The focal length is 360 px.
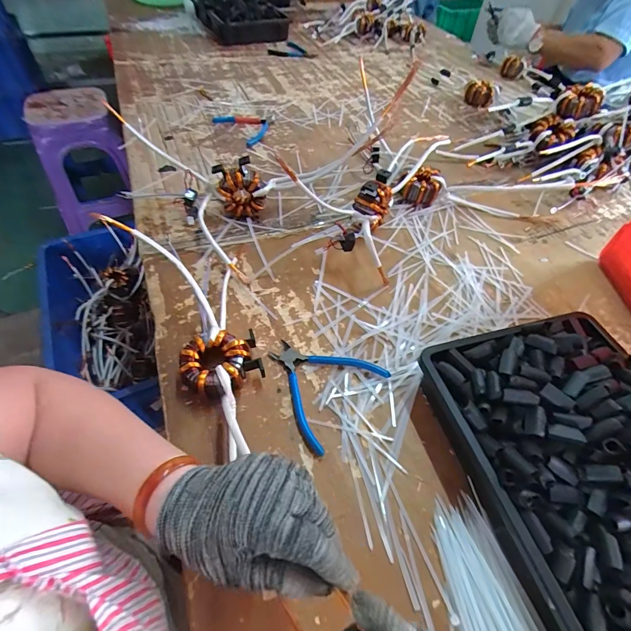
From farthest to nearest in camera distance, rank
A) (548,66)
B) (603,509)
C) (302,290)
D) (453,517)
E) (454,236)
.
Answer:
(548,66), (454,236), (302,290), (453,517), (603,509)

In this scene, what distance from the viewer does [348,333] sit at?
1.648 ft

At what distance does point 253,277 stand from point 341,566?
0.418 m

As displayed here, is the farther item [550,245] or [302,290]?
[550,245]

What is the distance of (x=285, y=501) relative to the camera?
0.230m

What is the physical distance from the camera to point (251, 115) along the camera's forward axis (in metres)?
0.884

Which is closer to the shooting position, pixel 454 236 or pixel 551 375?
pixel 551 375

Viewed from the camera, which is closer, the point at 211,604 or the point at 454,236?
the point at 211,604

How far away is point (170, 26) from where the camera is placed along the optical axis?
1.304 meters

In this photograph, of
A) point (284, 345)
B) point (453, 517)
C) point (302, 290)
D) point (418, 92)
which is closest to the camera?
point (453, 517)

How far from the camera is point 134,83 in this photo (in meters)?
1.018

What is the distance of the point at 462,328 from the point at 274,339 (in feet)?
0.873

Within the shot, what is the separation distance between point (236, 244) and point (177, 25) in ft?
3.985

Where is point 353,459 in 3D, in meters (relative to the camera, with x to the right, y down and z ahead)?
(0.042, 0.161, 0.402)

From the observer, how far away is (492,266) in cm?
59.9

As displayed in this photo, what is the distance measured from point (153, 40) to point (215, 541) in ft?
4.551

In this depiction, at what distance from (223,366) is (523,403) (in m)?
0.321

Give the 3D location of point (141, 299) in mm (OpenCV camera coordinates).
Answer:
(-531, -48, 1101)

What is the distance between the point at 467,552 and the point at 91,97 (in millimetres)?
1751

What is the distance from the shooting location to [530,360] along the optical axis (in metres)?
0.400

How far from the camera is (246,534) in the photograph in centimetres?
21.6

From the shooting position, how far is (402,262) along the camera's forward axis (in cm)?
59.6

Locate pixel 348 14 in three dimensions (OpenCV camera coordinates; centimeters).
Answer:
(12.0, -110.3, 132.3)
